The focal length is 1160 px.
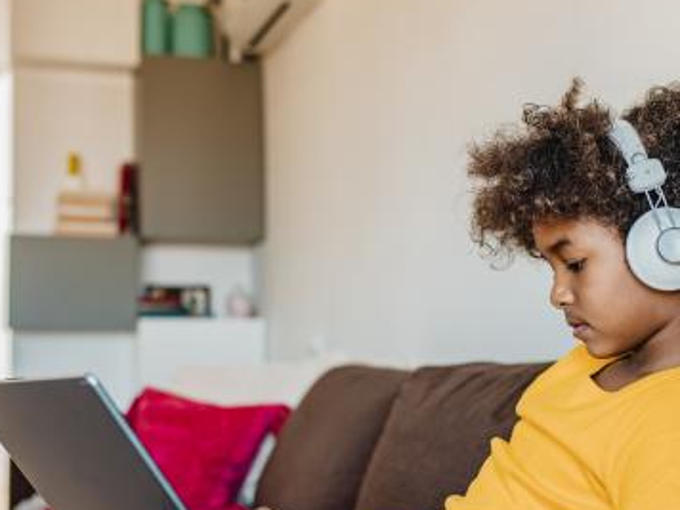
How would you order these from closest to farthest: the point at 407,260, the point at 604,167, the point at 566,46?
the point at 604,167 → the point at 566,46 → the point at 407,260

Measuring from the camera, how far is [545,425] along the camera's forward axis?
123 centimetres

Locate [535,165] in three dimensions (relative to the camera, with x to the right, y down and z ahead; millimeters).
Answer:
(211, -97, 1246)

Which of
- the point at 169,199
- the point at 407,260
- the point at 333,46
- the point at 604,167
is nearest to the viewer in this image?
the point at 604,167

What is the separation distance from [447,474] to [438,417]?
0.15 meters

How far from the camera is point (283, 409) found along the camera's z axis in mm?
2973

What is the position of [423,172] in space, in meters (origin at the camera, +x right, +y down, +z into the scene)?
(0.21, -0.20, 2.87)

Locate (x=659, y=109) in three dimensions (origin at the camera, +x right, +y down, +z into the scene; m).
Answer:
(0.34, -0.15, 1.23)

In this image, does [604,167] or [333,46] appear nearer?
[604,167]

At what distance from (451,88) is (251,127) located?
7.57 feet

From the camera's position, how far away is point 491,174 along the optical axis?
1.36 meters

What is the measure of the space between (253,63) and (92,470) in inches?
158

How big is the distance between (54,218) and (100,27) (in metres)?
0.88

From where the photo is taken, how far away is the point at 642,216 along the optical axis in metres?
1.14

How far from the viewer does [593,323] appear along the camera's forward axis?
1190 mm

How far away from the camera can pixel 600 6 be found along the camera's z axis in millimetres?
2029

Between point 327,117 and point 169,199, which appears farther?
point 169,199

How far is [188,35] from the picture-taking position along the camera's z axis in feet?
16.8

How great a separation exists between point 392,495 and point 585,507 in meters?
0.81

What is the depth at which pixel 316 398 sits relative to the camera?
264cm

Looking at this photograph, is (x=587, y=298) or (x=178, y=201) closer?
(x=587, y=298)

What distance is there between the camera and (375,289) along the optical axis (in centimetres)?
328

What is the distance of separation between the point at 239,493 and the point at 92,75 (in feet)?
9.85
